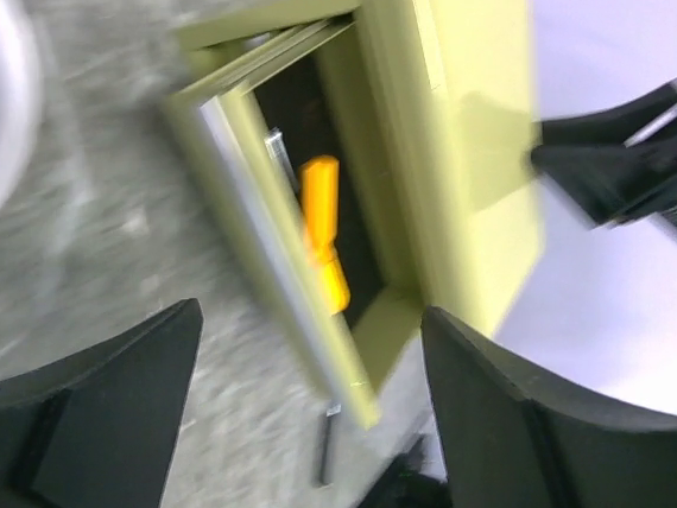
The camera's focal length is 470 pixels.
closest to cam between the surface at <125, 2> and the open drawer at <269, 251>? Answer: the open drawer at <269, 251>
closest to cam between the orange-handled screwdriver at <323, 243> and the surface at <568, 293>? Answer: the orange-handled screwdriver at <323, 243>
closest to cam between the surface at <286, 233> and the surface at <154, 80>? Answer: the surface at <286, 233>
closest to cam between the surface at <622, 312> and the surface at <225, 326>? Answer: the surface at <225, 326>
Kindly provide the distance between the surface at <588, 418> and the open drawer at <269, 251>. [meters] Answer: 0.185 metres
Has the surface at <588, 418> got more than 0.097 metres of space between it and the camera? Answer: no
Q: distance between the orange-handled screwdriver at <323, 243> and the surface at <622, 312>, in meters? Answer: 0.657 metres
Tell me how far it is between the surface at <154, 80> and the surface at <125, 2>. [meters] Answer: 0.047 metres
